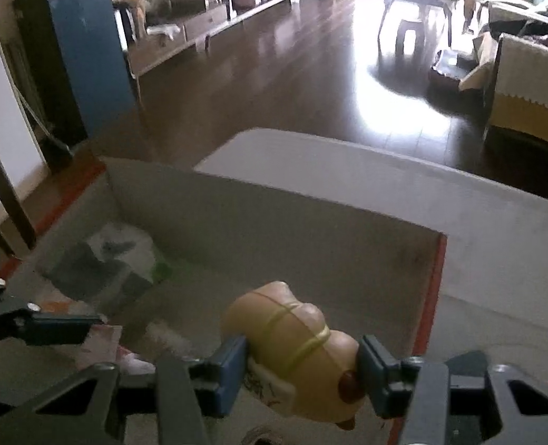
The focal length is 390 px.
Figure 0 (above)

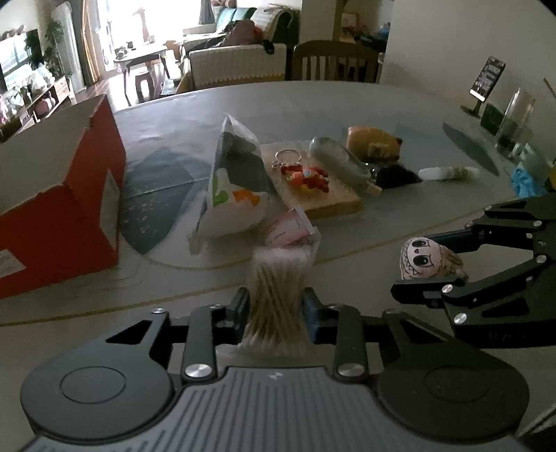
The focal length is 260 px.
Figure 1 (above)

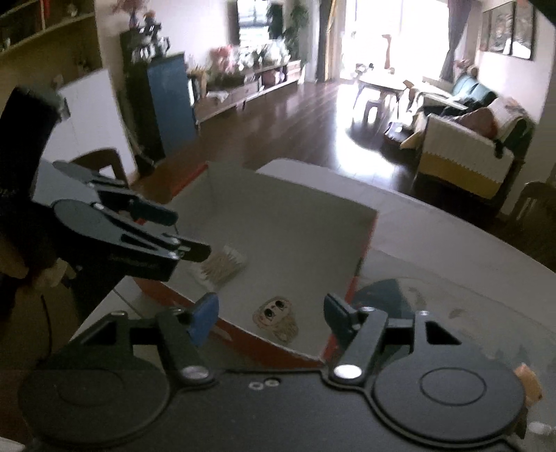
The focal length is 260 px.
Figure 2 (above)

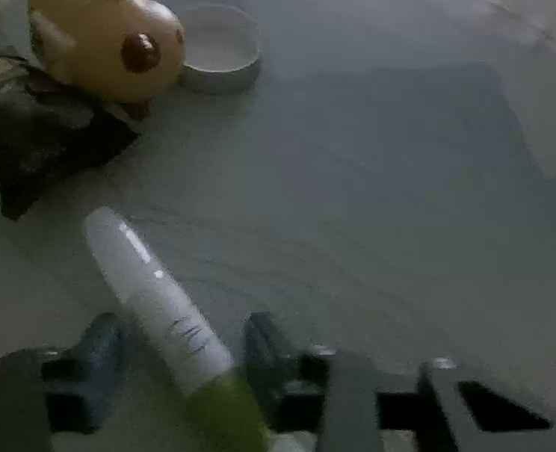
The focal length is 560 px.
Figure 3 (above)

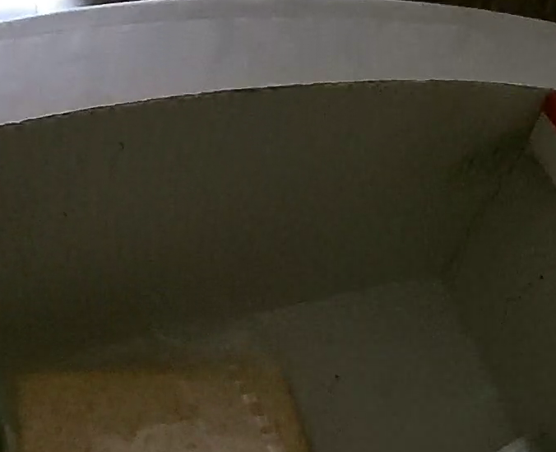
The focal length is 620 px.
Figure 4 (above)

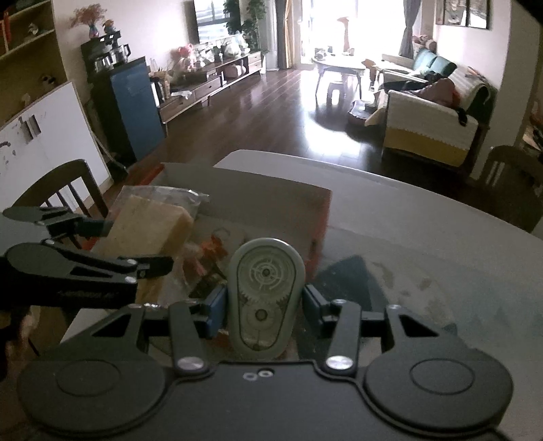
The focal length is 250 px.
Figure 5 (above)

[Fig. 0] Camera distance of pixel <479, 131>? Approximately 1.85 meters.
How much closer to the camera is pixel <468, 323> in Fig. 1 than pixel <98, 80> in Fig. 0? 1.84 meters.
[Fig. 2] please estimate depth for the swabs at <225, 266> Approximately 0.38 meters.
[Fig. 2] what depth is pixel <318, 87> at Approximately 3.72 meters.
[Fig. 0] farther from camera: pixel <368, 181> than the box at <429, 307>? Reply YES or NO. YES.
